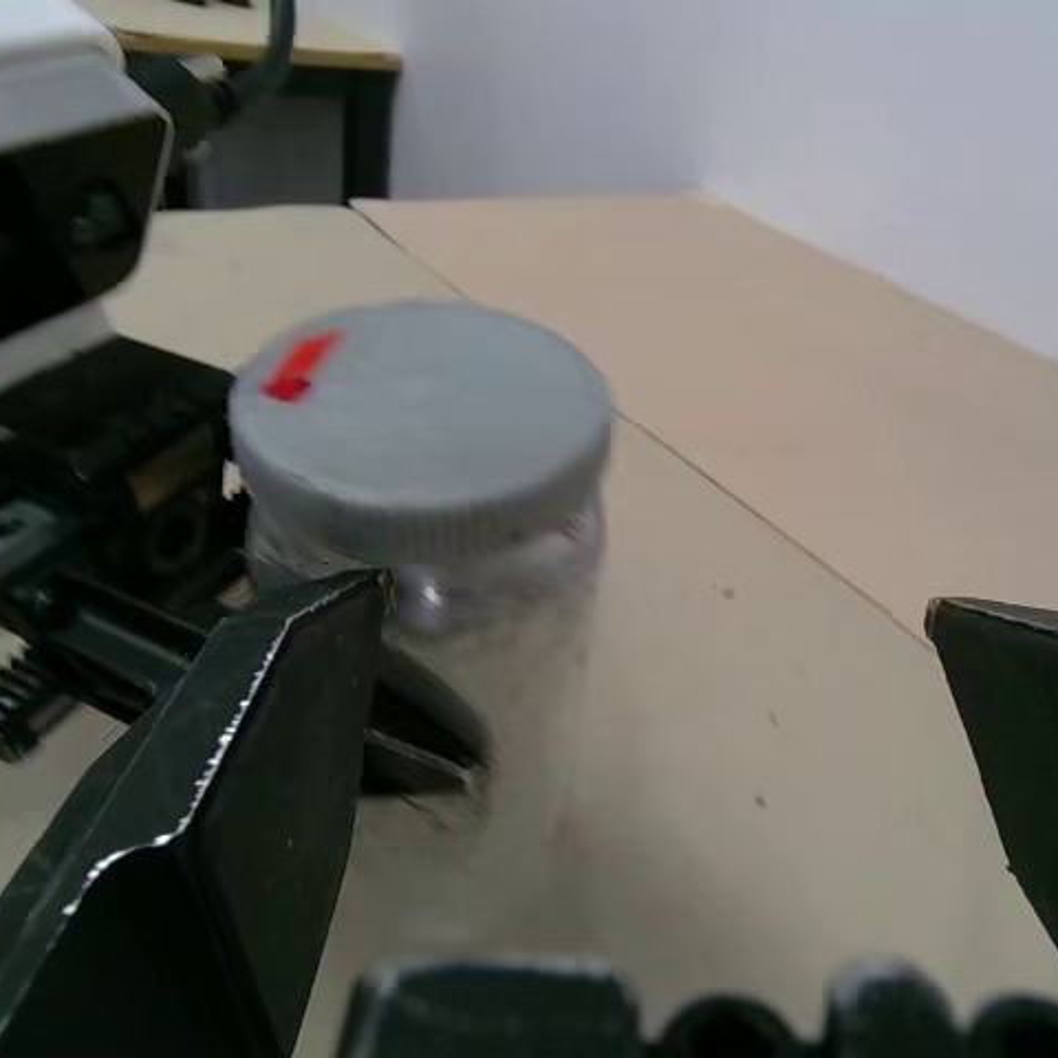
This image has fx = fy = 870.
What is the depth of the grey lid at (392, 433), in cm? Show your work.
Physical size ≈ 5.3 cm
Edges: (237, 451), (612, 409)
Size in the image = √((612 - 237)² + (451 - 409)²) = 377 px
Distance = focal length × physical size / size in the image = 870 × 5.3 / 377 = 12.2 cm
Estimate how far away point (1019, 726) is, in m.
0.083
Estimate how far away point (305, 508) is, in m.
0.112
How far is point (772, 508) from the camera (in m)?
0.425
